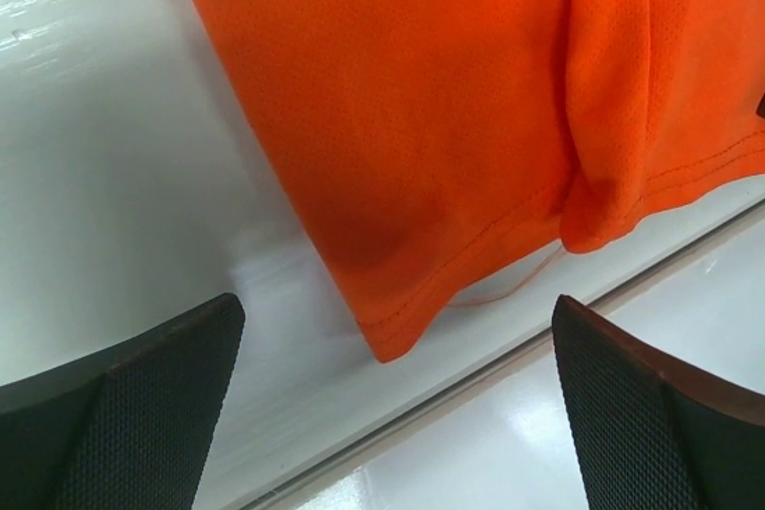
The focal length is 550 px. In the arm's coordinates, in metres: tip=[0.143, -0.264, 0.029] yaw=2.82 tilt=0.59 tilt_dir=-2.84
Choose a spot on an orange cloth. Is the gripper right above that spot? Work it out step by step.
Orange cloth: pixel (468, 80)
Where the gripper would land: (375, 280)
Gap right in the image ≈ 0.030 m
Gap up in the image ≈ 0.053 m
Image right, in the arm's axes = (cos(yaw), sin(yaw)) = (cos(2.82), sin(2.82)) = (-0.949, 0.316)
Image up, in the arm's axes = (-sin(yaw), cos(yaw)) = (-0.316, -0.949)
Move = gap right × image right + gap up × image up = 0.030 × (-0.949, 0.316) + 0.053 × (-0.316, -0.949) = (-0.045, -0.041) m
New position = tip + move = (0.143, -0.264) + (-0.045, -0.041) = (0.098, -0.305) m
Length of the move = √((-0.045)² + (-0.041)²) = 0.061 m
Lined up (within 0.02 m)? 0.061 ≥ 0.02, so no
